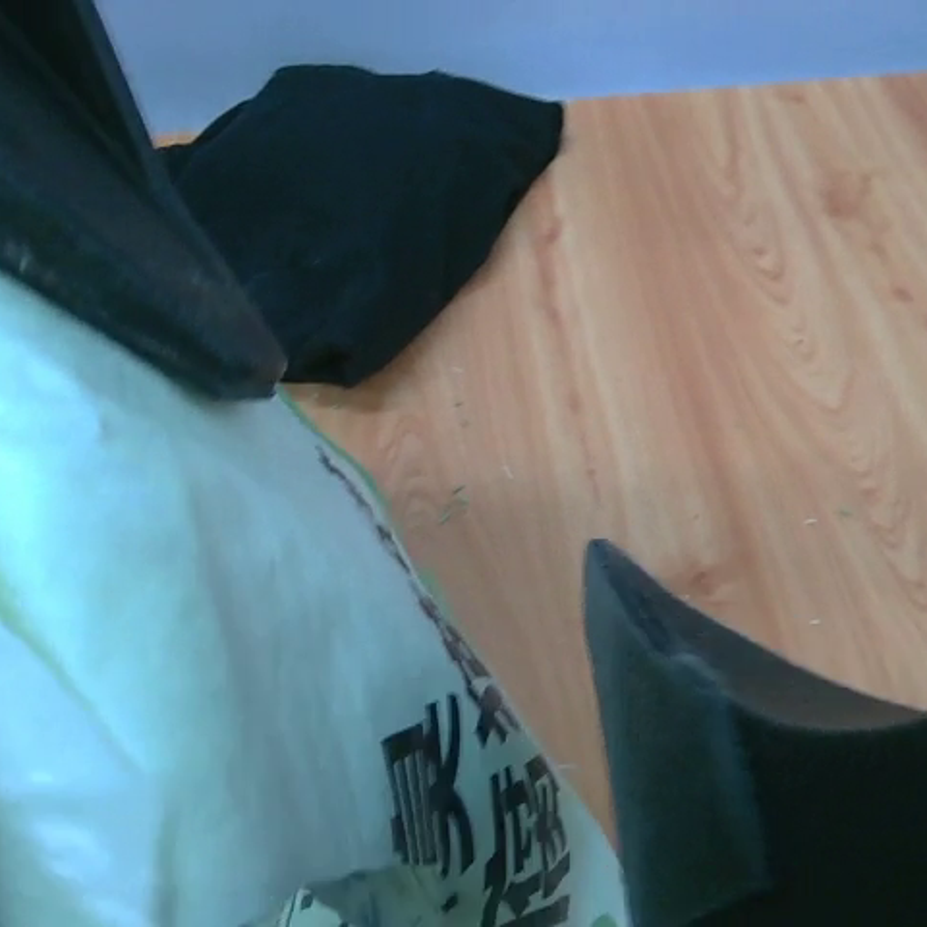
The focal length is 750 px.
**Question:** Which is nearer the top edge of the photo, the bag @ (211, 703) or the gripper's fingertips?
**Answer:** the gripper's fingertips

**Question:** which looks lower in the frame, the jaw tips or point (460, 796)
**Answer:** point (460, 796)

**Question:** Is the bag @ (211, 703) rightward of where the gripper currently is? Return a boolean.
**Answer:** false

